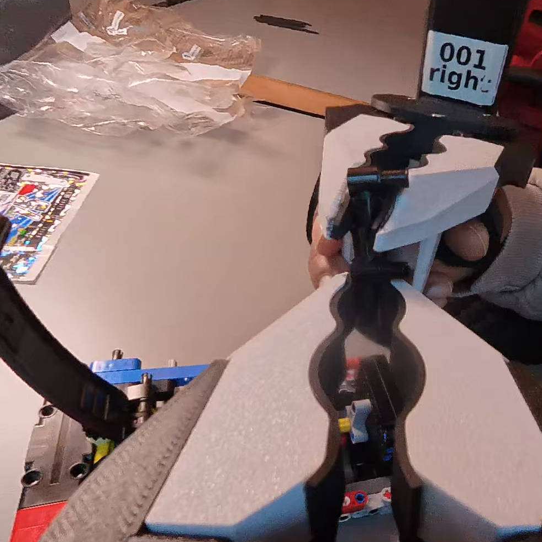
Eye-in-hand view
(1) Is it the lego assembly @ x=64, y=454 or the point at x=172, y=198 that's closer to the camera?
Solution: the lego assembly @ x=64, y=454
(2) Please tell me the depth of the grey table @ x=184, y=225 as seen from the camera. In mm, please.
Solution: ~428 mm
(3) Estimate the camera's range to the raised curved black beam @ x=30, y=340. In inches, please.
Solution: ~7 in
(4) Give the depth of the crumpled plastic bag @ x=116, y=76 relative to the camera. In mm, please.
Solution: ~524 mm
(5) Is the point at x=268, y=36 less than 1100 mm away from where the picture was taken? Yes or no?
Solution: yes
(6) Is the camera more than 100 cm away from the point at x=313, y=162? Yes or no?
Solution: no
